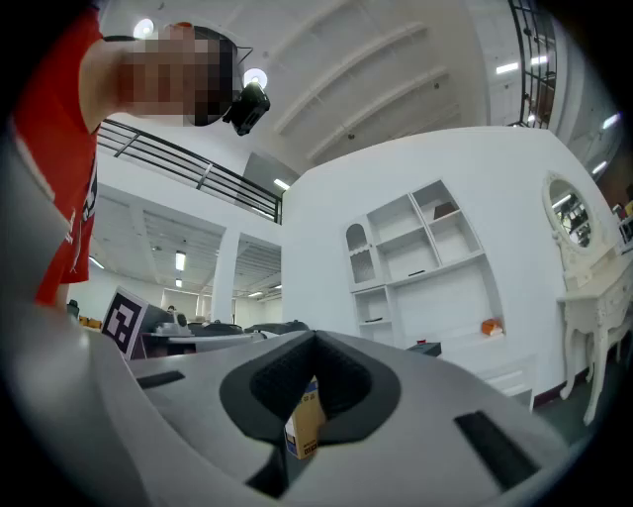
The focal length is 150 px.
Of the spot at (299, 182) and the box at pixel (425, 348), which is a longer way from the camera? spot at (299, 182)
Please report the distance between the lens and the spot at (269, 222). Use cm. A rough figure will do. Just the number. 243
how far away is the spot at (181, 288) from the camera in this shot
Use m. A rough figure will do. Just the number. 4.38
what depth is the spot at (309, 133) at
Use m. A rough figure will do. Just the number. 3.80
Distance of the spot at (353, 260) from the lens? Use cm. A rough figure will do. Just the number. 122
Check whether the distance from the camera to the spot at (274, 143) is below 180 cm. Nope
